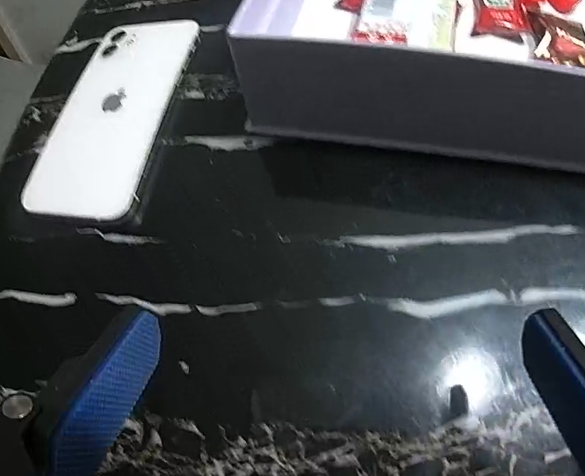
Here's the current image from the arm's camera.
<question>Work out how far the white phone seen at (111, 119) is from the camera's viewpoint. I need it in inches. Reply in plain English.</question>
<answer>In camera coordinates, the white phone seen at (111, 119) has a depth of 9.3in.</answer>
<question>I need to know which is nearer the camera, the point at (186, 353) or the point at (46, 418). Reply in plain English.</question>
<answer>Of the point at (186, 353) and the point at (46, 418), nearest the camera position is the point at (46, 418).</answer>
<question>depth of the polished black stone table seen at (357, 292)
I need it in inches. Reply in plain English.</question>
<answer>The camera sees the polished black stone table seen at (357, 292) at a depth of 7.2in.</answer>
